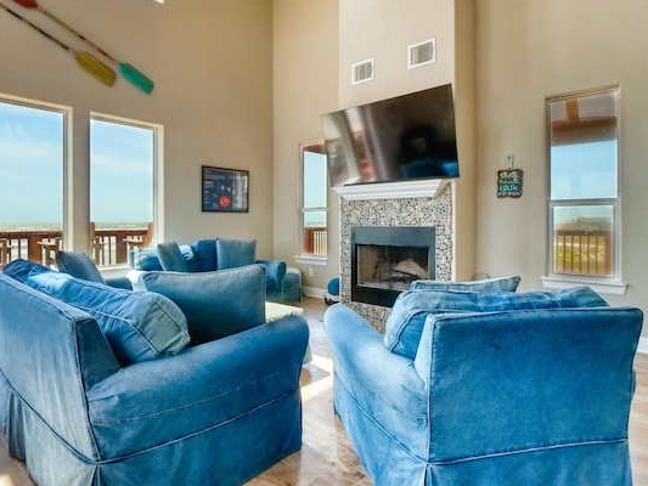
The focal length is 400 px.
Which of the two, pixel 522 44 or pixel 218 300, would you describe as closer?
pixel 218 300

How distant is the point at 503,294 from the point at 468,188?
2.92 metres

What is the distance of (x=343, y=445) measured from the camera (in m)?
2.09

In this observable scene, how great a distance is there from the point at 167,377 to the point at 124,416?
0.17 meters

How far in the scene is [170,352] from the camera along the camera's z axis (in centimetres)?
152

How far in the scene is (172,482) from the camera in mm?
1483

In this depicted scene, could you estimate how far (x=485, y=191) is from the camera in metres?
4.36

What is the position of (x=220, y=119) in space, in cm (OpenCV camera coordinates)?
(-149, -177, 557)

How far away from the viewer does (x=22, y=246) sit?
12.8ft

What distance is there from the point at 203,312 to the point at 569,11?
14.1 feet

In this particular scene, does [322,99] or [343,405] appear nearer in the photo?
[343,405]

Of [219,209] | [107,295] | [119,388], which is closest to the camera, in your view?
[119,388]

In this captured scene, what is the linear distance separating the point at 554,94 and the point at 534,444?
11.9 feet

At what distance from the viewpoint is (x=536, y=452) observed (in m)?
1.43

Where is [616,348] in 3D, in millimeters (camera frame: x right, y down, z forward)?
(970, 347, 1415)

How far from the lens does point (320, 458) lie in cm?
196

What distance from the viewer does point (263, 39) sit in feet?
20.1

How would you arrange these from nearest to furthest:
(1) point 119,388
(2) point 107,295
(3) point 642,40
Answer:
(1) point 119,388, (2) point 107,295, (3) point 642,40

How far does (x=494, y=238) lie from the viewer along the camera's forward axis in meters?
4.32

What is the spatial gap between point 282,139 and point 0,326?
4.82 metres

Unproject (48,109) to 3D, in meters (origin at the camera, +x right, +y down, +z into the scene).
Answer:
(-2.94, -1.41, 4.01)

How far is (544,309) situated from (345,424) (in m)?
1.17

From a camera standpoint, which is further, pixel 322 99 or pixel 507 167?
pixel 322 99
